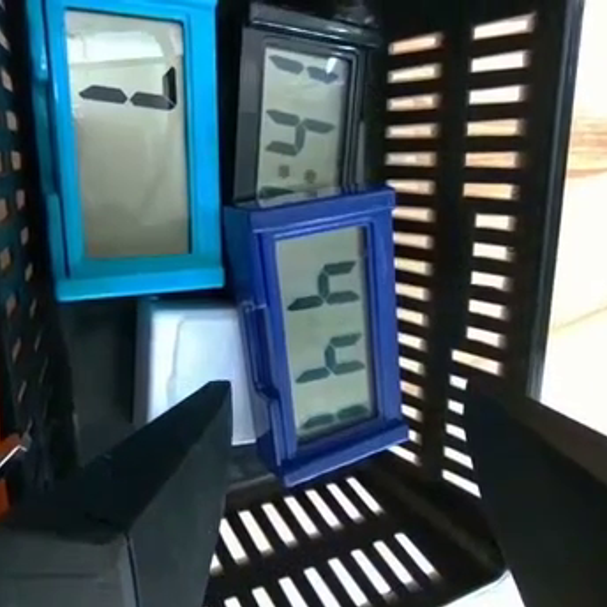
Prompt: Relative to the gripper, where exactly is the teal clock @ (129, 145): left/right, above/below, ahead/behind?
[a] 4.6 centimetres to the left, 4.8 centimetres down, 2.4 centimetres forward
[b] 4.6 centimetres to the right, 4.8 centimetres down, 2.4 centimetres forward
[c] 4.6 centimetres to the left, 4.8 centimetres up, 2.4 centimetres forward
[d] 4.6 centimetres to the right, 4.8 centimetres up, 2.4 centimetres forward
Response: [c]

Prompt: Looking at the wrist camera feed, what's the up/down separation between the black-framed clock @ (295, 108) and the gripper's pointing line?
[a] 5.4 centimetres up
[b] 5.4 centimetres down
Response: [a]

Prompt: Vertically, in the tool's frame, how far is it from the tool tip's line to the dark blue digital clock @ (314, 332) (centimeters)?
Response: 0.7 centimetres up.

